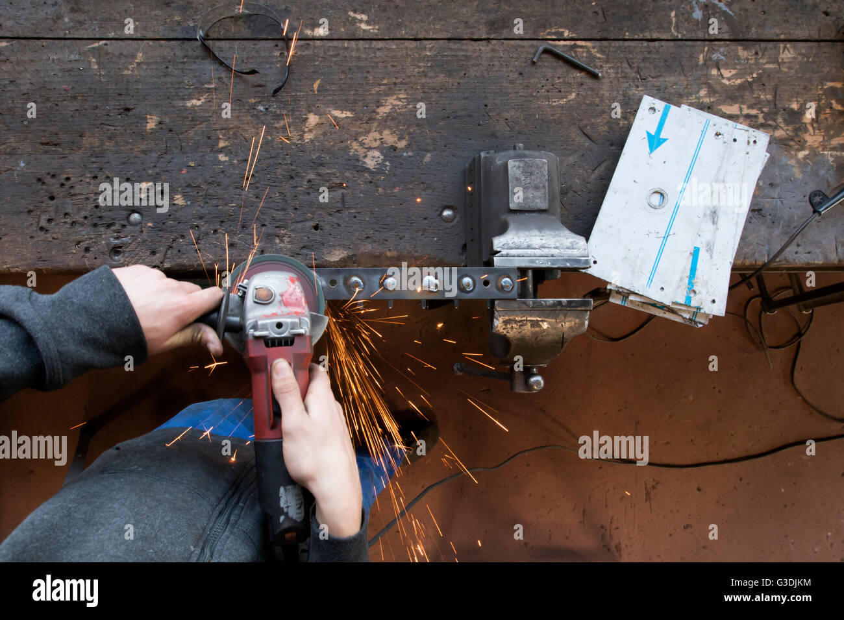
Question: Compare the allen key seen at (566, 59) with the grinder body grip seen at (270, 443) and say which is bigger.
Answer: The grinder body grip is the bigger object.

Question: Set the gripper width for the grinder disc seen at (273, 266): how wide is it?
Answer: I'd say 11.5 centimeters.

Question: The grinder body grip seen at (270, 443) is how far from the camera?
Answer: Approximately 64.2 centimeters.

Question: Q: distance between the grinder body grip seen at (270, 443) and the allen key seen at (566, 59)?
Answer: roughly 65.9 centimeters

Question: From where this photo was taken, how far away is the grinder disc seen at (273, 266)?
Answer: Roughly 70.4 centimeters.

